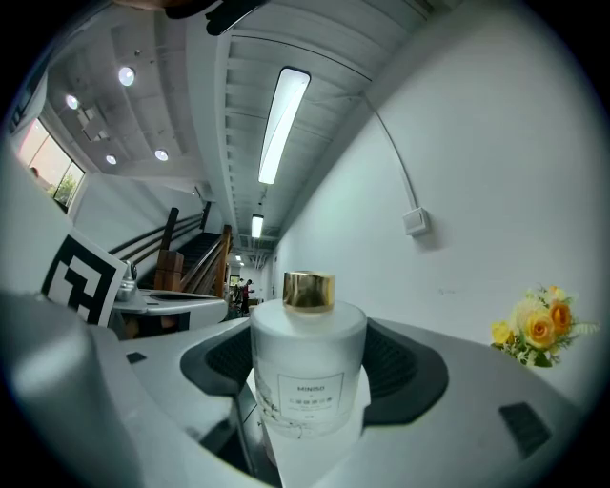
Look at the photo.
| further back: point <193, 150> or point <298, 238> | point <193, 150> |
| camera depth of the bottle seen at <307, 376> (meters) | 0.053 |
| point <379, 328> compared to point <394, 252>, nearer | point <379, 328> |
| point <333, 161> depth (from camera) (meters) | 1.305 |
| point <310, 284> vs point <400, 204> closest | point <310, 284> |
